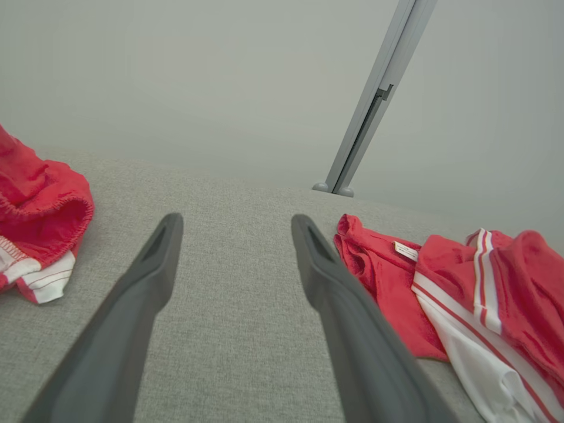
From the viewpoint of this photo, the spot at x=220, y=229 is 30.0 centimetres away.
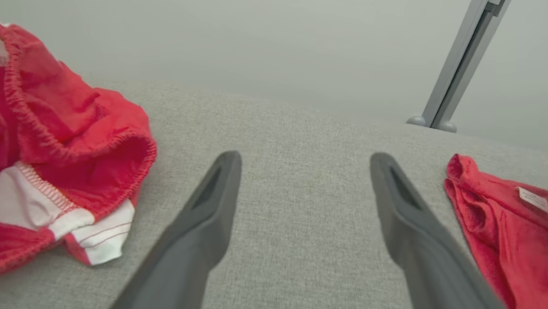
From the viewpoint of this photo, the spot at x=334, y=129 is 37.2 centimetres away.
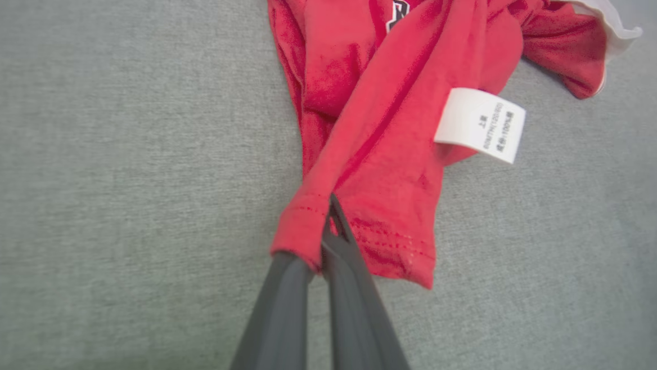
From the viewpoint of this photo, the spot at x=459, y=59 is 12.8 centimetres away.
